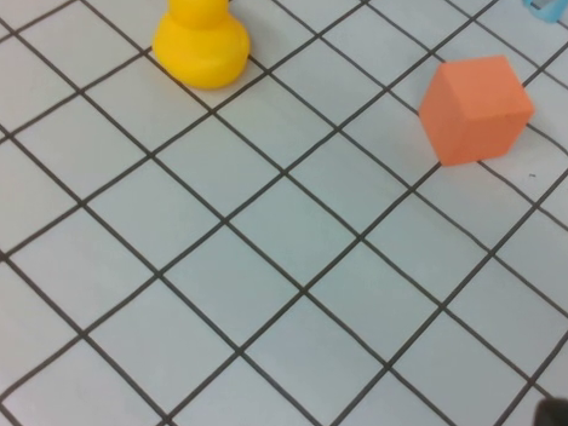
the point at x=362, y=172 observed depth ... 36.7 centimeters
measured distance the point at x=242, y=120 to the point at x=362, y=172 ... 6.6 centimeters
the point at x=80, y=149 observed depth ... 34.8 centimeters
sensor-to-point at x=413, y=392 distance ... 30.8 centimeters
line length the point at x=55, y=237 to the point at x=122, y=197 ... 3.6 centimeters
